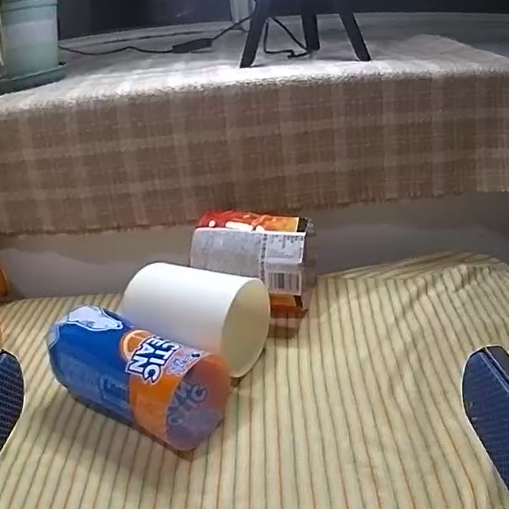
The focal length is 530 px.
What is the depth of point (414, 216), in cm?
50.5
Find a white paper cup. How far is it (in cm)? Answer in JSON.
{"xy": [208, 311], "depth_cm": 34.6}
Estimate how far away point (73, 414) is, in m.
0.337
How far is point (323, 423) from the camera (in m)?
0.317
